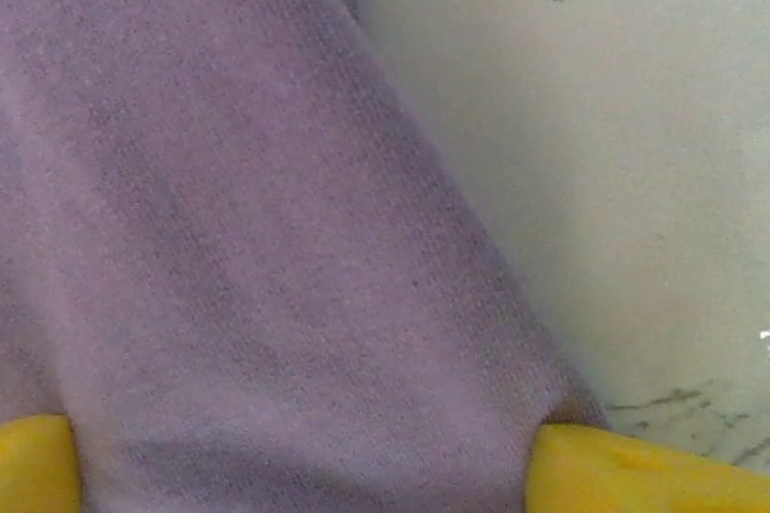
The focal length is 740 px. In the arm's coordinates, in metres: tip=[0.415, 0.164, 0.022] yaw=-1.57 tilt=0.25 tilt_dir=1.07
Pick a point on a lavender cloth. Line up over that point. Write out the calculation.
Lavender cloth: at (61, 141)
Going straight down, the gripper lands at: (305, 454)
Offset right in the image ≈ -0.029 m
Offset up in the image ≈ 0.040 m
Image right, in the arm's axes = (cos(yaw), sin(yaw)) = (cos(-1.57), sin(-1.57)) = (0.001, -1.000)
Image up, in the arm's axes = (-sin(yaw), cos(yaw)) = (1.000, 0.001)
Move = offset right * image right + offset up * image up = -0.029 * (0.001, -1.000) + 0.040 * (1.000, 0.001) = (0.040, 0.029) m
Goal = tip + move = (0.415, 0.164) + (0.040, 0.029) = (0.455, 0.193) m
Length of the move = sqrt(0.040^2 + 0.029^2) = 0.049 m
Lined up to begin with (within 0.02 m)? 0.049 >= 0.02, so no
